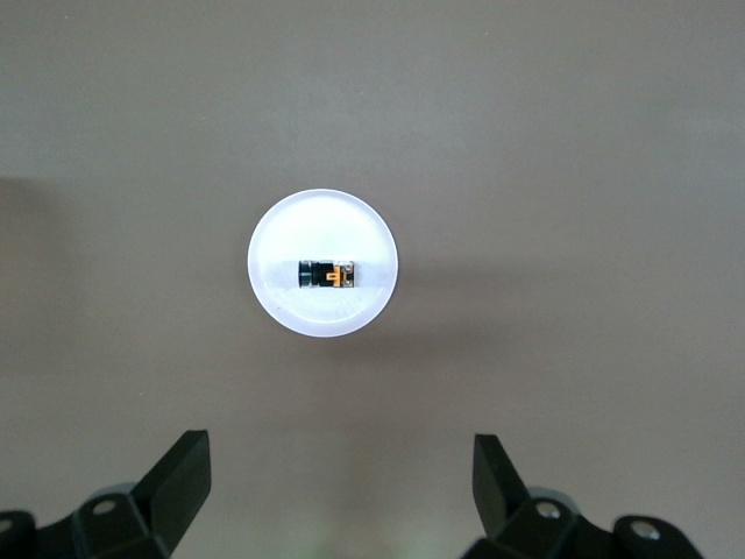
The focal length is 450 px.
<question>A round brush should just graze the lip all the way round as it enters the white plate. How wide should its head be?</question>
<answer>Roughly 18 centimetres.</answer>
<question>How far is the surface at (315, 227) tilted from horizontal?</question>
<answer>Roughly 1 degree.</answer>
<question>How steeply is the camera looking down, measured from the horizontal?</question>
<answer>Roughly 79 degrees.</answer>
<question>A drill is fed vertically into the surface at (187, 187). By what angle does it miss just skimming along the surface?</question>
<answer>Roughly 90 degrees.</answer>
